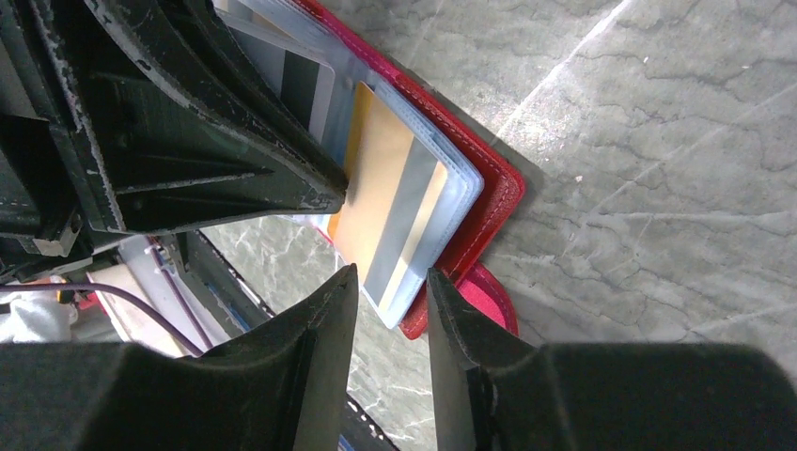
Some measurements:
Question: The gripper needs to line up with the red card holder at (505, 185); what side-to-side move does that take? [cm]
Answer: 3.5 cm right.

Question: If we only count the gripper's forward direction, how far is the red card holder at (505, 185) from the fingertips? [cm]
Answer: ~0.6 cm.

